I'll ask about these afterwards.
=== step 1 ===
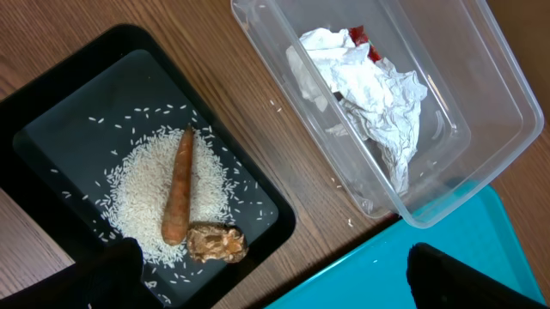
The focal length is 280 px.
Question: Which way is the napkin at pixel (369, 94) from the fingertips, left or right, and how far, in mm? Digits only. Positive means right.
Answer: 101

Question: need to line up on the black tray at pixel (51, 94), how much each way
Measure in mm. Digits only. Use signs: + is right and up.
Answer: [-221, 6]

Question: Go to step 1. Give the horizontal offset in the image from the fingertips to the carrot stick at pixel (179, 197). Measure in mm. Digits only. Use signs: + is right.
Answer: -98

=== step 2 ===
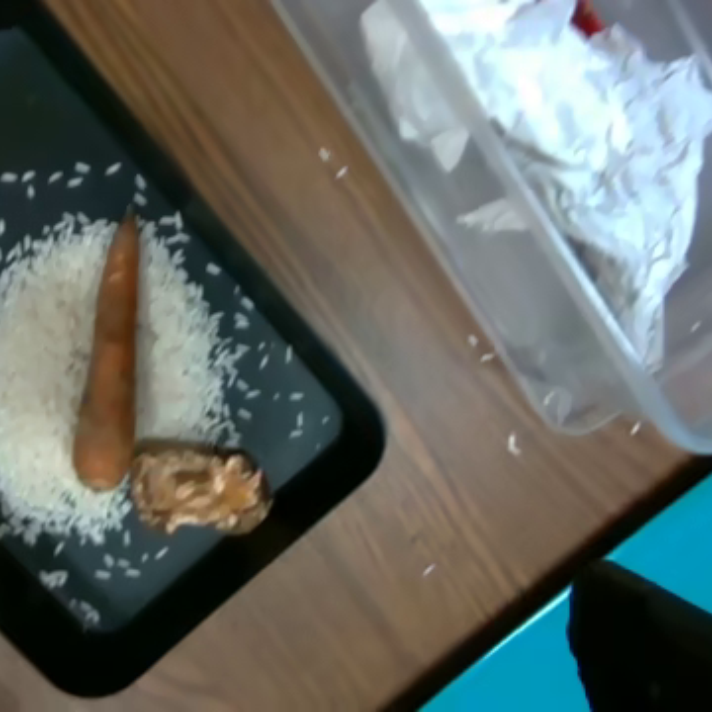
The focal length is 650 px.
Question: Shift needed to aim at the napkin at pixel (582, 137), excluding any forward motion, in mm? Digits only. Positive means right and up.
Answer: [136, 37]

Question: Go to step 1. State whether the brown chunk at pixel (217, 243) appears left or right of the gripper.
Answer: left

